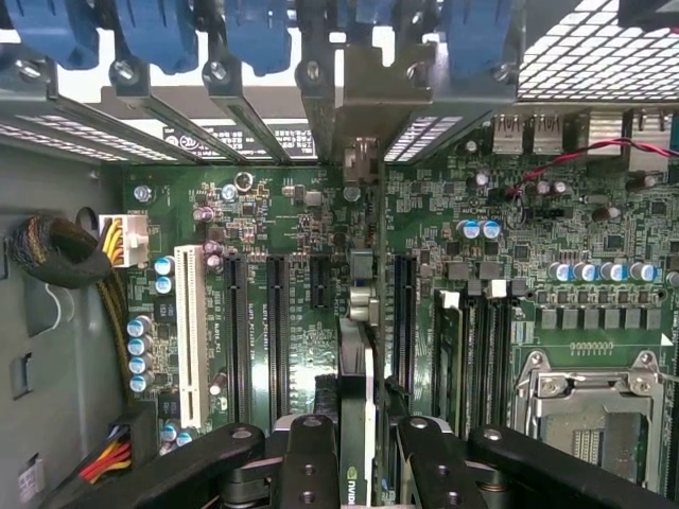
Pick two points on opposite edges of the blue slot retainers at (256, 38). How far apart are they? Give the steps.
True size ≈ 1.2 cm
Endpoints: (227, 38), (291, 38)
Apparent size = 291 - 227 = 64 px
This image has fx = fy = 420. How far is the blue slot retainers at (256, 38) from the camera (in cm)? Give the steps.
Depth = focal length × true size / apparent size = 420 × 1.2 / 64 = 7.9 cm
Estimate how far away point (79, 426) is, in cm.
17.8
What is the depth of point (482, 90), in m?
0.091
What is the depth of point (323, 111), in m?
0.104
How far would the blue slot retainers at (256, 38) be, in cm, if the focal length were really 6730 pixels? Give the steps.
Depth = focal length × true size / apparent size = 6730 × 1.2 / 64 = 126.2 cm
